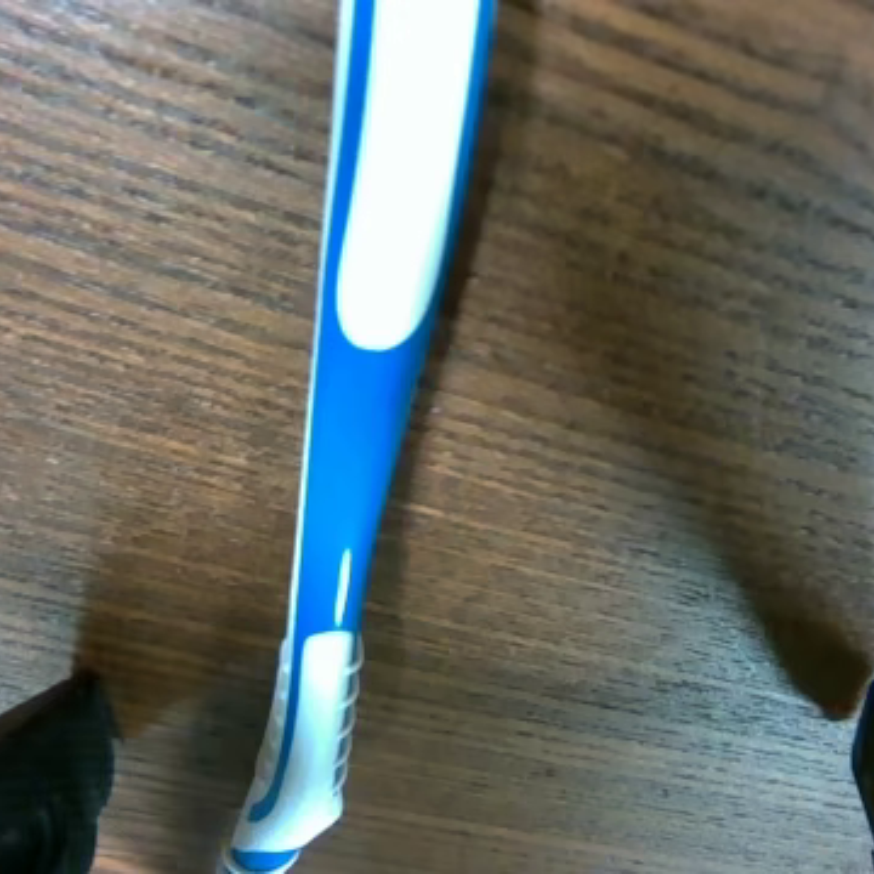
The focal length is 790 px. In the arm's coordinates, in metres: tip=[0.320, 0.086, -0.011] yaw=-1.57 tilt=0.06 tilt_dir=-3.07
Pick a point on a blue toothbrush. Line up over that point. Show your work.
Blue toothbrush: pixel (409, 40)
Spot straight below the gripper: (482, 700)
Gap right in the picture ≈ -0.005 m
Gap up in the picture ≈ 0.073 m
Picture right, in the arm's axes = (cos(yaw), sin(yaw)) = (cos(-1.57), sin(-1.57)) = (0.001, -1.000)
Picture up, in the arm's axes = (-sin(yaw), cos(yaw)) = (1.000, 0.001)
Move = gap right · picture right + gap up · picture up = -0.005 · (0.001, -1.000) + 0.073 · (1.000, 0.001) = (0.073, 0.005) m
New position = tip + move = (0.320, 0.086) + (0.073, 0.005) = (0.393, 0.091) m
Distance to move = √(0.073² + 0.005²) = 0.073 m
Lined up before the move (within 0.02 m)? 0.073 ≥ 0.02, so no
